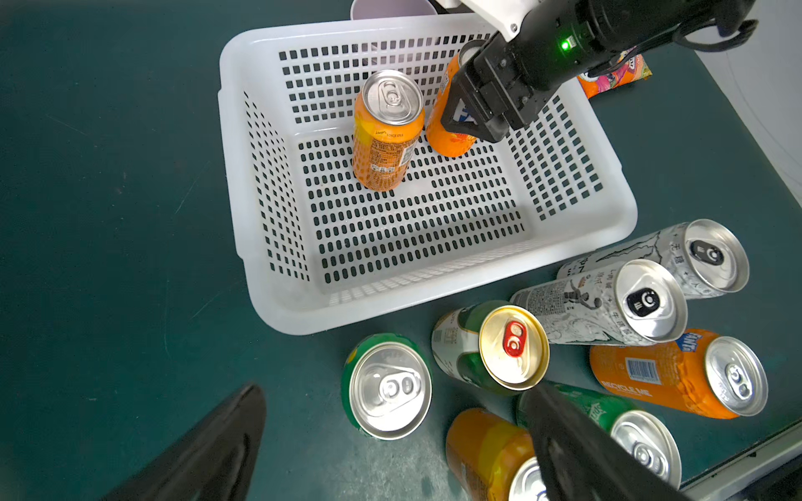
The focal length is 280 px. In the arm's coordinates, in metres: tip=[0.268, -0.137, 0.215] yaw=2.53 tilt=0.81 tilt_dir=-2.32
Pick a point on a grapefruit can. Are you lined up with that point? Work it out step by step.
Grapefruit can: at (491, 458)
Spot straight below the gripper: (376, 374)
Gap right in the picture: about 0.085 m
Gap up in the picture: about -0.055 m
Picture right, in the arm's axes = (cos(yaw), sin(yaw)) = (cos(2.53), sin(2.53)) = (-0.819, 0.574)
Picture up, in the arm's axes = (-sin(yaw), cos(yaw)) = (-0.574, -0.819)
Move = gap right * picture right + gap up * picture up = 0.085 * (-0.819, 0.574) + (-0.055) * (-0.574, -0.819) = (-0.038, 0.094) m
New position = tip + move = (0.268, -0.137) + (-0.038, 0.094) = (0.230, -0.043) m
Distance to move = sqrt((-0.038)^2 + 0.094^2) = 0.101 m
Lined up (within 0.02 m)? 0.101 >= 0.02, so no
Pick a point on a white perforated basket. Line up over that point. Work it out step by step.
White perforated basket: at (349, 253)
Spot straight below the gripper: (376, 374)
Gap right in the picture: about -0.025 m
Gap up in the picture: about 0.110 m
Picture right, in the arm's axes = (cos(yaw), sin(yaw)) = (cos(2.53), sin(2.53)) = (-0.819, 0.574)
Picture up, in the arm's axes = (-sin(yaw), cos(yaw)) = (-0.574, -0.819)
Move = gap right * picture right + gap up * picture up = -0.025 * (-0.819, 0.574) + 0.110 * (-0.574, -0.819) = (-0.043, -0.104) m
New position = tip + move = (0.268, -0.137) + (-0.043, -0.104) = (0.225, -0.241) m
Distance to move = sqrt((-0.043)^2 + (-0.104)^2) = 0.113 m
Already lined up (within 0.02 m)? 0.113 >= 0.02, so no
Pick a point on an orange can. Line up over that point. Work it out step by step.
Orange can: at (700, 374)
Spot straight below the gripper: (376, 374)
Gap right in the picture: about 0.254 m
Gap up in the picture: about -0.005 m
Picture right, in the arm's axes = (cos(yaw), sin(yaw)) = (cos(2.53), sin(2.53)) = (-0.819, 0.574)
Picture up, in the arm's axes = (-sin(yaw), cos(yaw)) = (-0.574, -0.819)
Move = gap right * picture right + gap up * picture up = 0.254 * (-0.819, 0.574) + (-0.005) * (-0.574, -0.819) = (-0.205, 0.150) m
New position = tip + move = (0.268, -0.137) + (-0.205, 0.150) = (0.063, 0.013) m
Distance to move = sqrt((-0.205)^2 + 0.150^2) = 0.254 m
Already lined up (within 0.02 m)? 0.254 >= 0.02, so no
